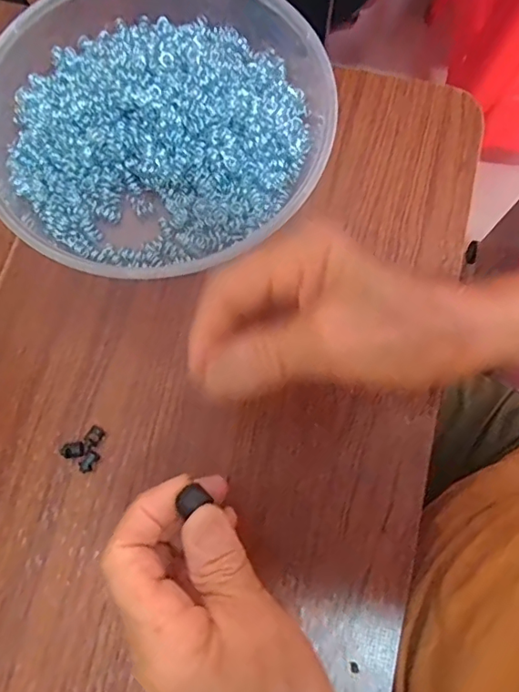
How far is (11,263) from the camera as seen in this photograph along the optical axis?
329mm

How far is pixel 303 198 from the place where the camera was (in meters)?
0.299

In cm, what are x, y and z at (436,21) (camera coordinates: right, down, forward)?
(35.0, -64.3, 101.6)

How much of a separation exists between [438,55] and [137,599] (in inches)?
46.96

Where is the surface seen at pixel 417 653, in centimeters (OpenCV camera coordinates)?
(9.0, 17.6, 30.2)

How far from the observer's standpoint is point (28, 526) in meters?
0.295

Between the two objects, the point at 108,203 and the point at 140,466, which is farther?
the point at 108,203

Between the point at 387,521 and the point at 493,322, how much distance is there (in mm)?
142

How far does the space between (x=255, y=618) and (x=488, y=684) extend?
14.7cm

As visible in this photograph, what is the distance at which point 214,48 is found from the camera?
36.2 centimetres

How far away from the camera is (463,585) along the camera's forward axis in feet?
0.980

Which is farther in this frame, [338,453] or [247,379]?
[338,453]

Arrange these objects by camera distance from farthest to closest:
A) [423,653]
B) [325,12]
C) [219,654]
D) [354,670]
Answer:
[325,12]
[423,653]
[354,670]
[219,654]

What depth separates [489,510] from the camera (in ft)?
1.102

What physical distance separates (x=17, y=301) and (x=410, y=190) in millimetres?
266

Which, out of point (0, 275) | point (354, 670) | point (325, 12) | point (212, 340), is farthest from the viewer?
point (325, 12)

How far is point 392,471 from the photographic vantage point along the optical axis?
0.298 metres

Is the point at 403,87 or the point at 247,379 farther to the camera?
the point at 403,87

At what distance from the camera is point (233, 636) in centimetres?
18.5

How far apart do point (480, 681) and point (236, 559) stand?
0.152 m

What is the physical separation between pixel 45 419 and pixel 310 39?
291 mm

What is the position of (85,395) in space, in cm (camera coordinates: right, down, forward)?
(-10.6, 3.0, 31.2)

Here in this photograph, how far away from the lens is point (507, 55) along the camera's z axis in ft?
2.545
